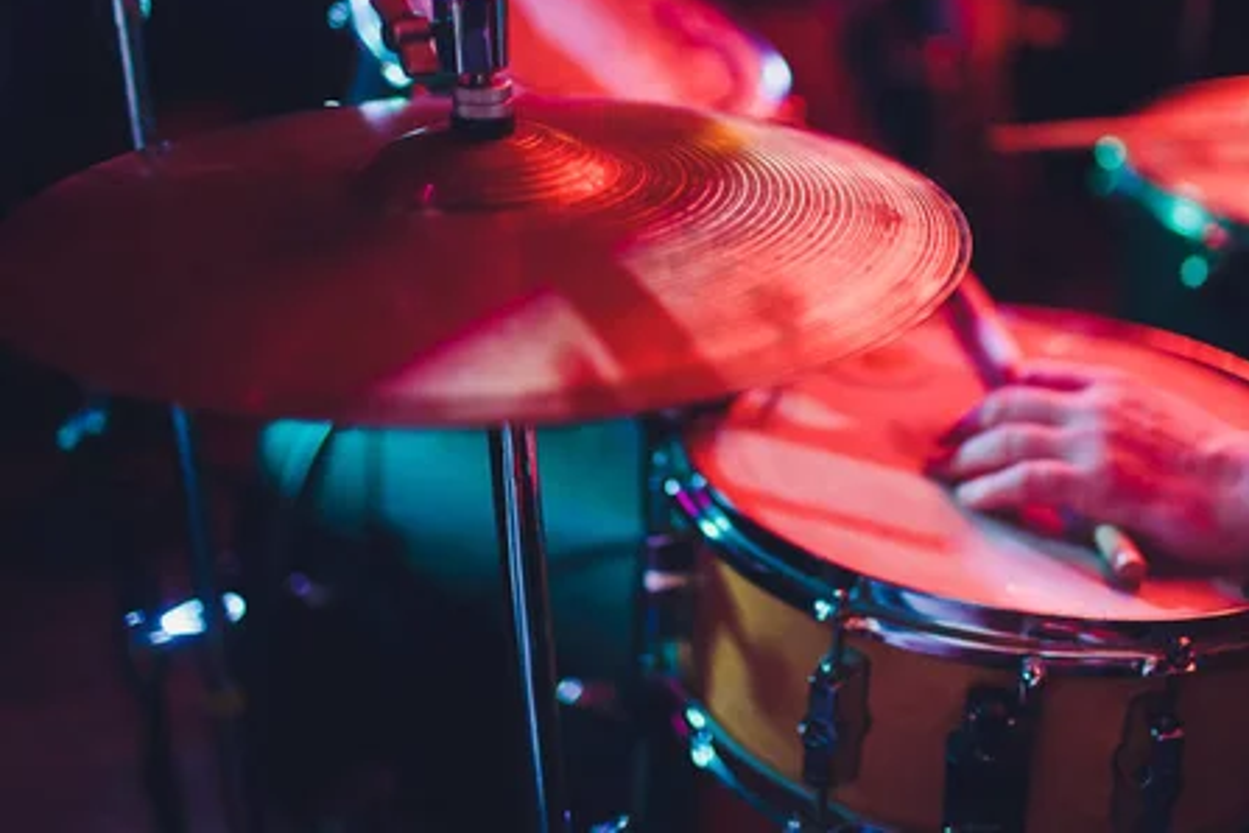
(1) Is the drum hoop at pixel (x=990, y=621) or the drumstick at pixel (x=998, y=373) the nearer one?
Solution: the drum hoop
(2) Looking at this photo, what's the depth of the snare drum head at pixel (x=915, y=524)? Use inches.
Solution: about 40.4 in
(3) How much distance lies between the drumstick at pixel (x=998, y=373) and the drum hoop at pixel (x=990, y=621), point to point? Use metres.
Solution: about 0.221 m
